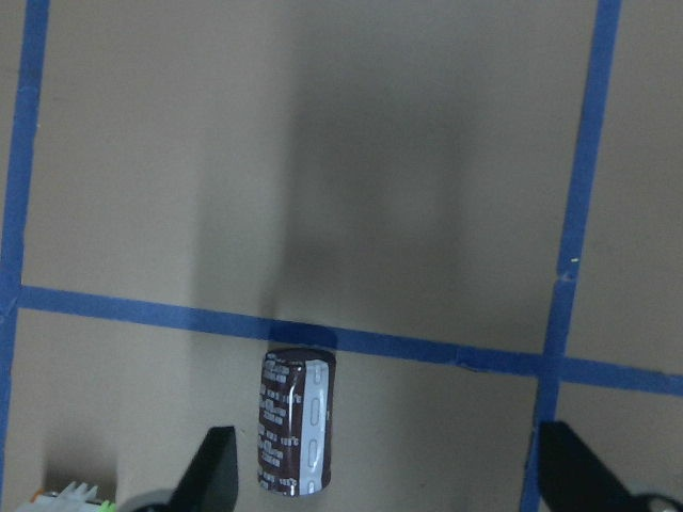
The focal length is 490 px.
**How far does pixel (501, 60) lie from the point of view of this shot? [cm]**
20.5 cm.

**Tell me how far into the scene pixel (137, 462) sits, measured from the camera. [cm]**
21.3 cm.

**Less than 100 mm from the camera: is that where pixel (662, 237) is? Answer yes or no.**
No.

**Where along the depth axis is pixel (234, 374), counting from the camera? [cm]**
21.2 cm.

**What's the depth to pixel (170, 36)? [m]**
0.203 m.

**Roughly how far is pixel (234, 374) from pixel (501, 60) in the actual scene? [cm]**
17.4 cm.

